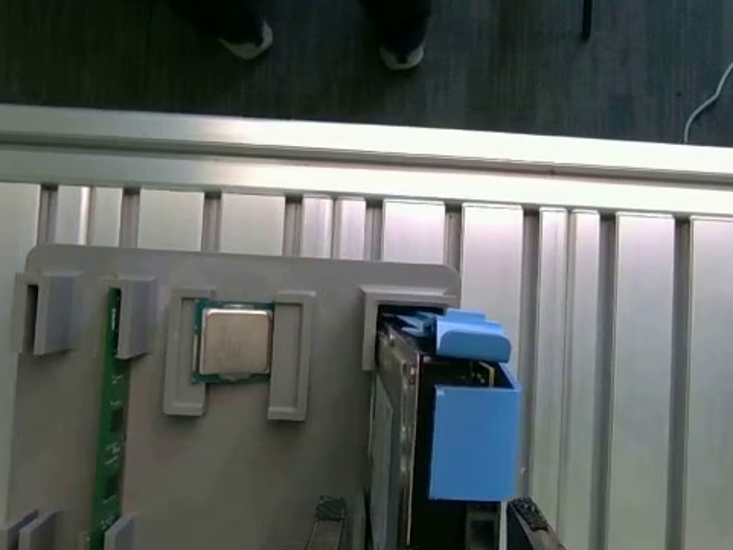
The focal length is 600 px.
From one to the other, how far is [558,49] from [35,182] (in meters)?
1.029

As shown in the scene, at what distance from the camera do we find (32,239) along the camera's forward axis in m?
0.288

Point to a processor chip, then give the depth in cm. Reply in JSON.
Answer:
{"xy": [232, 342], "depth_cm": 27.6}

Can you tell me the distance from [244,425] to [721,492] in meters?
0.240

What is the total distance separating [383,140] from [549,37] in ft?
3.104

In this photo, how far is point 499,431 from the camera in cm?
14.0

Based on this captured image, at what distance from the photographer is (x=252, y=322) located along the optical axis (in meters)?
0.278

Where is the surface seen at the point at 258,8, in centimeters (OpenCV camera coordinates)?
(-19.6, -48.4, 108.1)

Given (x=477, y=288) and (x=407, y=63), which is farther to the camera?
(x=407, y=63)

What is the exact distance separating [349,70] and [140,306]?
0.897m

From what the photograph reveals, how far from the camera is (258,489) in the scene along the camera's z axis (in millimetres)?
285

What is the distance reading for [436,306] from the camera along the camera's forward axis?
0.279 meters

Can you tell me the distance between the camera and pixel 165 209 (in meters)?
0.291

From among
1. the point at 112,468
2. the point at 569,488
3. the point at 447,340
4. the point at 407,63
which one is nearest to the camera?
the point at 447,340

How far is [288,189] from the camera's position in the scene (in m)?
0.295

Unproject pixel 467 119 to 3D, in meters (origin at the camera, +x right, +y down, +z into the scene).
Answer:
(0.184, -0.284, 1.084)

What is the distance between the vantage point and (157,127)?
292 mm

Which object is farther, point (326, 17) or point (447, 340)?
point (326, 17)

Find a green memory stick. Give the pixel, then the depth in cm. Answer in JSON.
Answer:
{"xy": [108, 450], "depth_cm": 26.6}
